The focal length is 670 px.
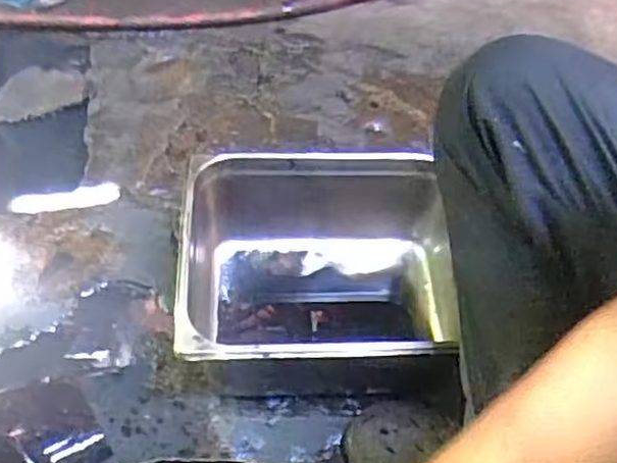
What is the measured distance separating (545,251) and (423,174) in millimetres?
345

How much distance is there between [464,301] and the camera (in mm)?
519

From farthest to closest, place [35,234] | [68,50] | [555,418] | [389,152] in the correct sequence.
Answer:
[68,50]
[35,234]
[389,152]
[555,418]

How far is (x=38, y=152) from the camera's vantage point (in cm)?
99.9

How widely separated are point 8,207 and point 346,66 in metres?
0.586

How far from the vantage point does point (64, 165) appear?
3.231ft

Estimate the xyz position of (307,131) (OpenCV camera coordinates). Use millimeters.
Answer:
(-2, -153, 1040)

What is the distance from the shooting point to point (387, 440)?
686 mm

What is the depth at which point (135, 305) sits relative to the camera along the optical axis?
830mm

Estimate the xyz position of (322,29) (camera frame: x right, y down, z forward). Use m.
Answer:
(0.026, -0.364, 1.229)

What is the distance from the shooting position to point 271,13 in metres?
1.248

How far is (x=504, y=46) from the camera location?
20.03 inches

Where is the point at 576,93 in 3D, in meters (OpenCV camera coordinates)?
(0.187, -0.096, 0.474)

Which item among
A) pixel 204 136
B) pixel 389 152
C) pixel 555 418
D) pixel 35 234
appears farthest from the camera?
pixel 204 136

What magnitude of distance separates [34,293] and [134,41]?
1.794 feet

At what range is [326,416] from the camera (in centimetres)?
75.1

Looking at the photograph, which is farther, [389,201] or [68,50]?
[68,50]

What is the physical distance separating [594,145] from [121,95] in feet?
2.629

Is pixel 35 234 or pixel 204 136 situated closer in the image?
pixel 35 234

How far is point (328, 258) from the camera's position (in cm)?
88.0

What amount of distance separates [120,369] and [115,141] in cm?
39.6

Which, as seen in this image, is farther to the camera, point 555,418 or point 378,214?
point 378,214

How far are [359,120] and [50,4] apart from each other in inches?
24.39
